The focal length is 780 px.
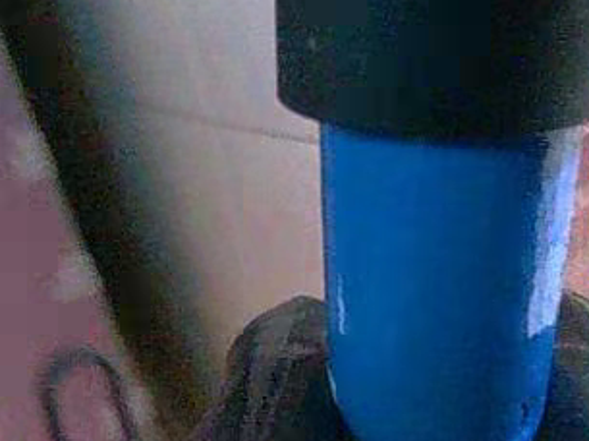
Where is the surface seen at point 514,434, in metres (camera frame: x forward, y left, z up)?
(0.063, -0.018, -0.018)

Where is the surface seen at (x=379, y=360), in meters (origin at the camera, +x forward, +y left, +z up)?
(0.061, -0.007, -0.011)

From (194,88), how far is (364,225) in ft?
2.028

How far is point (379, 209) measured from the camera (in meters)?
0.057

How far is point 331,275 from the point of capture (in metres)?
0.063

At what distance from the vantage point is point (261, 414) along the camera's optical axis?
0.065 metres

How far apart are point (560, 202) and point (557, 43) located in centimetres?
1.1

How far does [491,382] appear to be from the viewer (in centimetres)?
5.9

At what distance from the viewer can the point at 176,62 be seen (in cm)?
66.7

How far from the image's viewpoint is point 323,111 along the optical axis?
5.8 centimetres

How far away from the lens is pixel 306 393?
0.067m

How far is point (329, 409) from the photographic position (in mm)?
67

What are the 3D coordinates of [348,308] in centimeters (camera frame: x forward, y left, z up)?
(6.2, -0.4, -0.7)

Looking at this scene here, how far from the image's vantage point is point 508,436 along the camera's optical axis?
0.204 ft

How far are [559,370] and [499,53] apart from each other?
0.097 feet
